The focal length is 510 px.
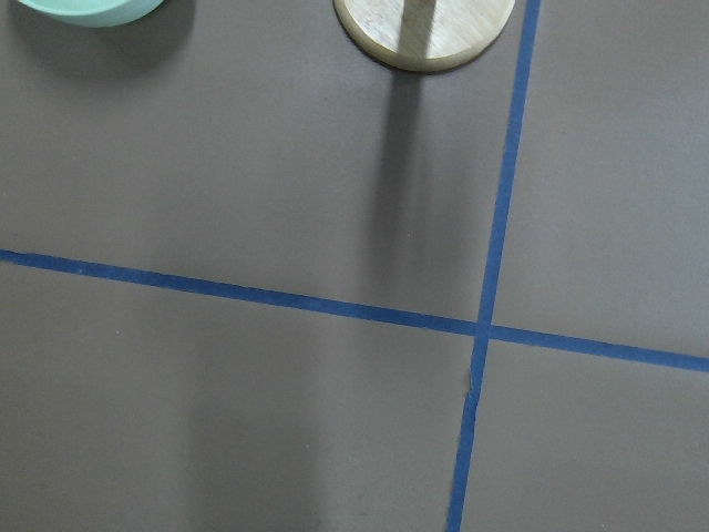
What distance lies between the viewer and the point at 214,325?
0.363m

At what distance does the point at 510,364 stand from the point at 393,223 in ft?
0.426

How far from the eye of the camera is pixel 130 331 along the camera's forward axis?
363 mm

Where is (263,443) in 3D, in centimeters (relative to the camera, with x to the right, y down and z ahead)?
(-6.5, 12.7, 36.1)

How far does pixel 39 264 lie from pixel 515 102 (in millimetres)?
360

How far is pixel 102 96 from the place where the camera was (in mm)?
368

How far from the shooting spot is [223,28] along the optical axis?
0.370 meters

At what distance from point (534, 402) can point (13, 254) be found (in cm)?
38.5

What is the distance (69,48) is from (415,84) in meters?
0.252

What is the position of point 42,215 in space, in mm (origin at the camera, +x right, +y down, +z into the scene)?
(-224, -35, 365)

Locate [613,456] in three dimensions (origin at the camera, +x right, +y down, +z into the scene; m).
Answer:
(0.182, 0.136, 0.363)

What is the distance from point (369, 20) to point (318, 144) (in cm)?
9.4

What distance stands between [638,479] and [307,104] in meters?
0.356

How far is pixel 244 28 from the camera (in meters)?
0.371

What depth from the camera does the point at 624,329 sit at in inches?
14.38

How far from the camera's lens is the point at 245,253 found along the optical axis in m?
0.365

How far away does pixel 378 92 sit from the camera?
1.213 ft

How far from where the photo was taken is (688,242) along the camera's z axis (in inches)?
14.46
